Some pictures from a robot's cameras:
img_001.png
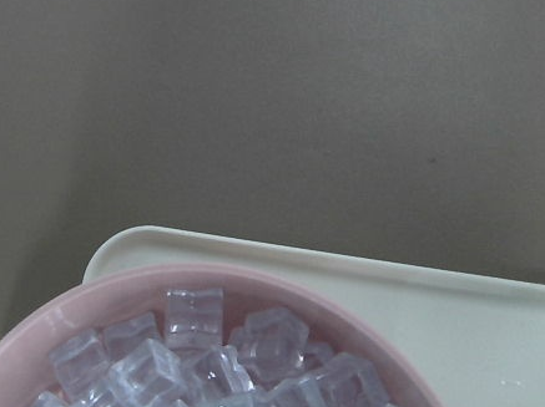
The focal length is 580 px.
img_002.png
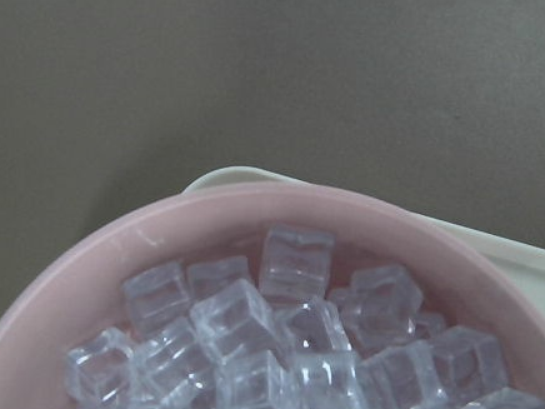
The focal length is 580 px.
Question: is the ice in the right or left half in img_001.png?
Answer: left

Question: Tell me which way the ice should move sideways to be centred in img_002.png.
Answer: left

